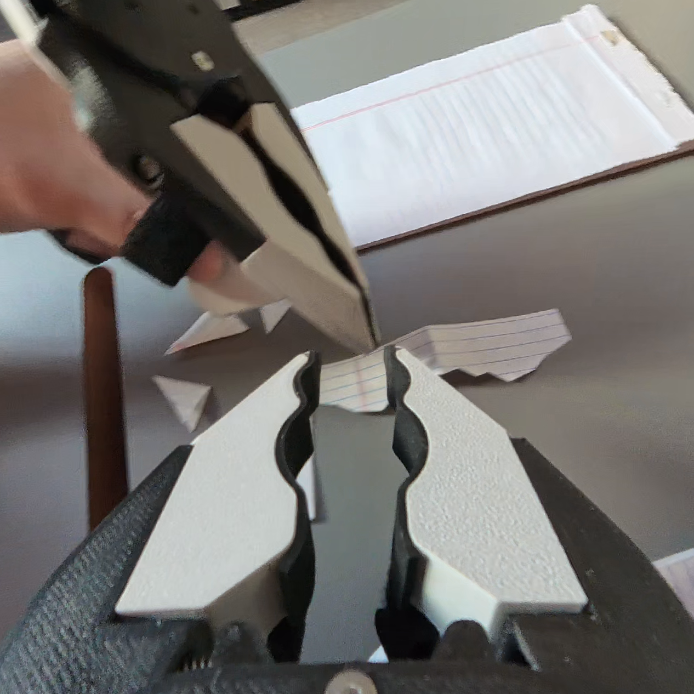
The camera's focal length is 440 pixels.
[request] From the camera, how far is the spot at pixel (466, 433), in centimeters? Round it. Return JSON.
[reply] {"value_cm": 9}
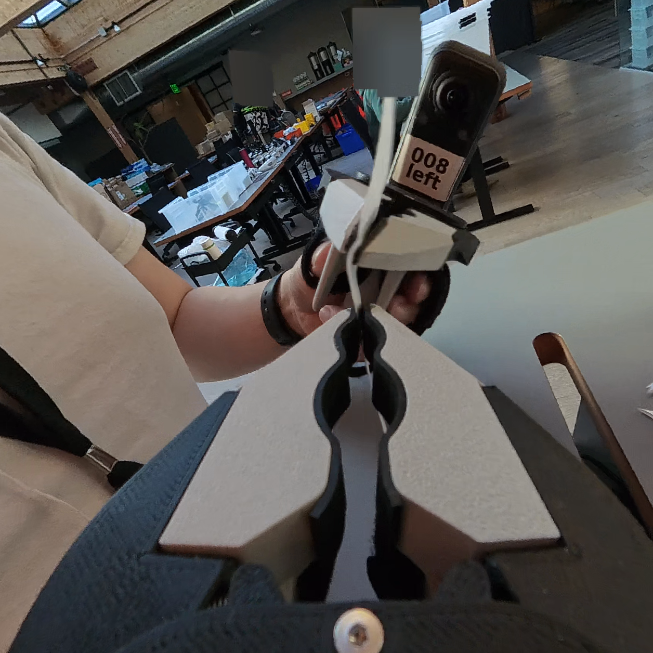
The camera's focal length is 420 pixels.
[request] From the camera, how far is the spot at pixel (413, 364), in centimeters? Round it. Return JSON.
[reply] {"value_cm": 10}
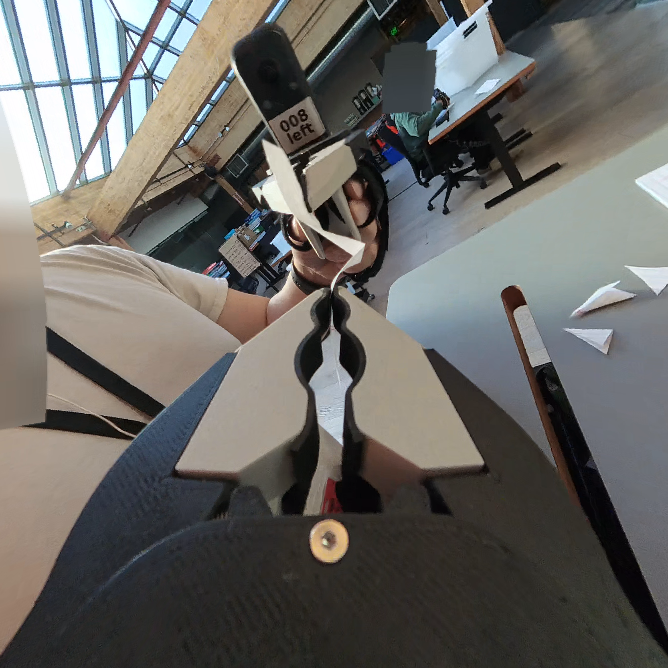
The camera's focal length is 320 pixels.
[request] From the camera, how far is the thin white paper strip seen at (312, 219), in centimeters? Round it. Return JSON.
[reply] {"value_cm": 16}
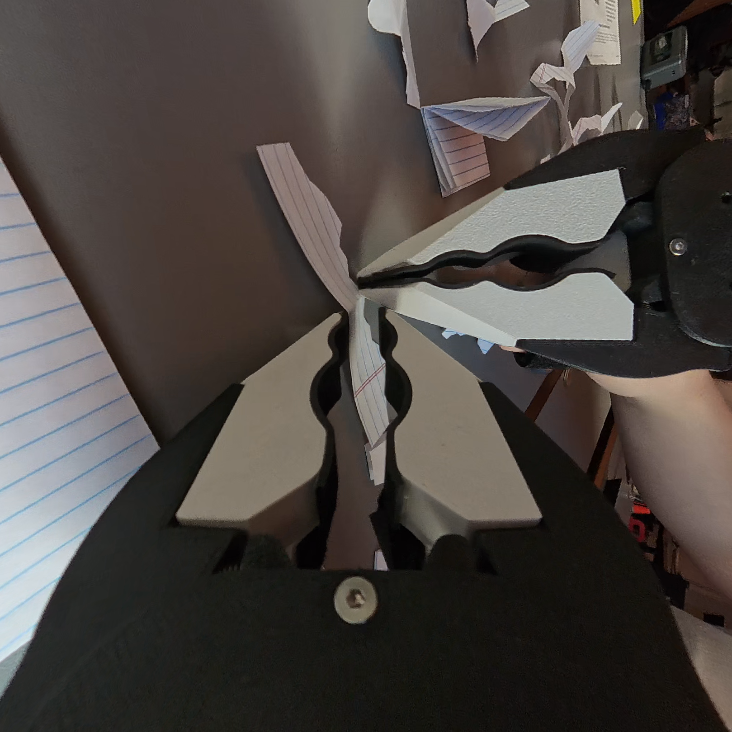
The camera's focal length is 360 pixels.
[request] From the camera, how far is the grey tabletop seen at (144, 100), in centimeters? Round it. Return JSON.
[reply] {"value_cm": 10}
